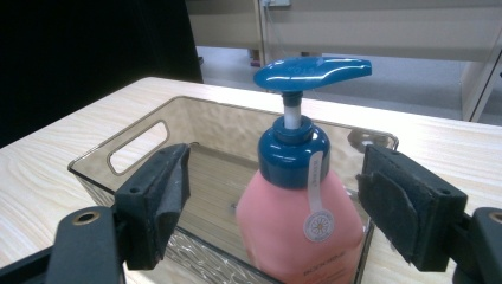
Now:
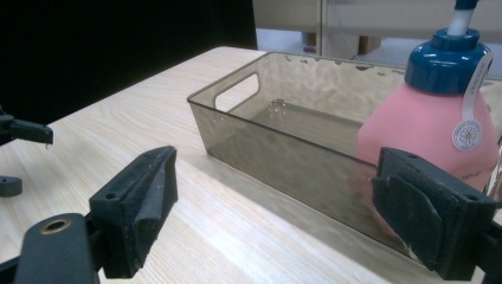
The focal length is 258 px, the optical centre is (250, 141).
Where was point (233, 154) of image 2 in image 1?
hidden
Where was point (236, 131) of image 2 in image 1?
hidden
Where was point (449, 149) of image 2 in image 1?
[303, 242]
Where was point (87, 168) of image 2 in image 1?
out of view
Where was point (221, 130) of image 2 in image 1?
[108, 201]
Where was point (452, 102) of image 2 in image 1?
[299, 195]
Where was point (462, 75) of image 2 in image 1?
[300, 171]
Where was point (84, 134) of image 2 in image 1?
out of view
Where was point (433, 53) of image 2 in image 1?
[277, 146]
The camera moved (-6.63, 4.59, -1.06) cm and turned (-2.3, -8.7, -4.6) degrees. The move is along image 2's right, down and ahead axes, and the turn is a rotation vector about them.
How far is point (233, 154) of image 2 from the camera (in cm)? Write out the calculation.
Match in image 1: hidden, so can't triangulate
Depth by eye: about 27.2 cm
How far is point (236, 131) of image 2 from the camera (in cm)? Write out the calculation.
Match in image 1: hidden, so can't triangulate
Depth by eye: about 24.2 cm
